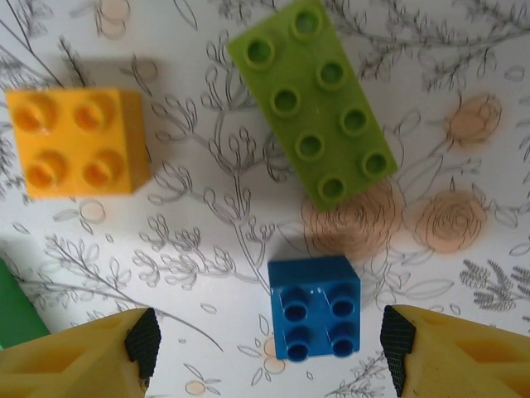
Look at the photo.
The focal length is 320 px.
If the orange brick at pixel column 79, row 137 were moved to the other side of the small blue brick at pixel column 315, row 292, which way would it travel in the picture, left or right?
Right
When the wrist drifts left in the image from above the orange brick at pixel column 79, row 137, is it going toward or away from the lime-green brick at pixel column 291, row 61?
Away from
